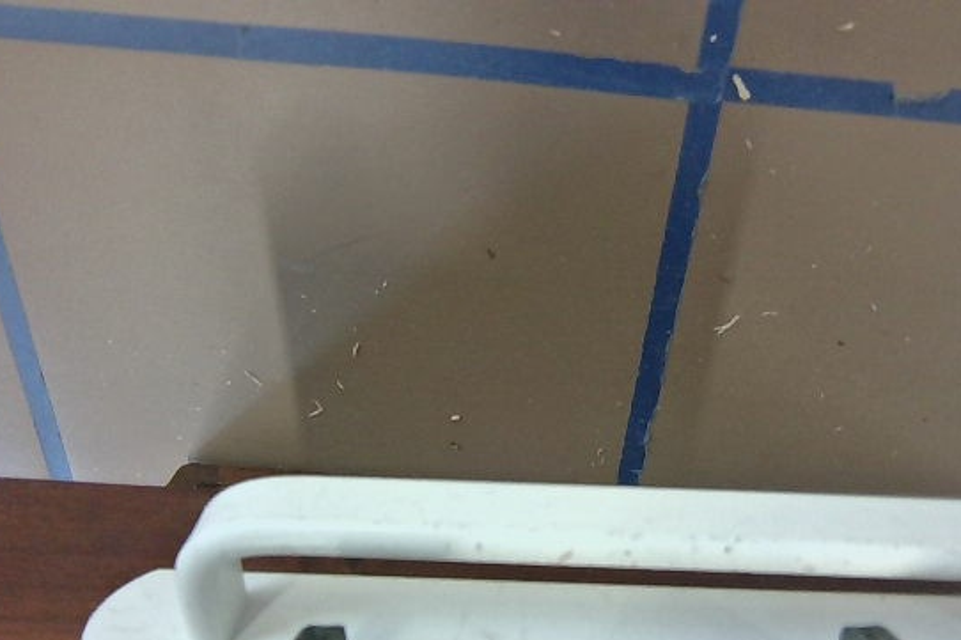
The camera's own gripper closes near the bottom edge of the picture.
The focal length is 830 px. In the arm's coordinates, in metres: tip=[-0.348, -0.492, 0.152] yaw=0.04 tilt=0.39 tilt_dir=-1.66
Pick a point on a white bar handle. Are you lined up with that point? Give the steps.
White bar handle: pixel (621, 530)
Going straight down, the gripper lands at: (592, 285)
Offset right in the picture ≈ 0.006 m
Offset up in the picture ≈ 0.024 m, ignoring height (the point only appears below the landing spot because of the viewpoint)
Picture right, in the arm's axes = (cos(yaw), sin(yaw)) = (cos(0.04), sin(0.04)) = (0.999, 0.040)
Picture up, in the arm's axes = (-sin(yaw), cos(yaw)) = (-0.040, 0.999)
Move = offset right × picture right + offset up × picture up = 0.006 × (0.999, 0.040) + 0.024 × (-0.040, 0.999) = (0.005, 0.024) m
Goal = tip + move = (-0.348, -0.492) + (0.005, 0.024) = (-0.343, -0.468) m
Length of the move = √(0.005² + 0.024²) = 0.025 m
Lined up (within 0.02 m)? 0.025 ≥ 0.02, so no
